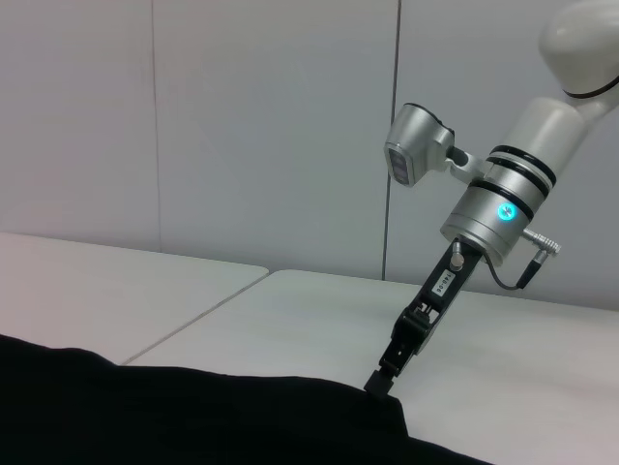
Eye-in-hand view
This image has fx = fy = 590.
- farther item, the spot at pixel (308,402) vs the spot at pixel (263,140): the spot at pixel (263,140)
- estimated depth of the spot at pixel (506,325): 68.4 cm
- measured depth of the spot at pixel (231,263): 89.9 cm
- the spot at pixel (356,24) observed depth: 79.2 cm
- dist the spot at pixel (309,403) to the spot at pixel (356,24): 53.2 cm
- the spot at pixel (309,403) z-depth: 46.4 cm
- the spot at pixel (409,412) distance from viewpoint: 48.4 cm
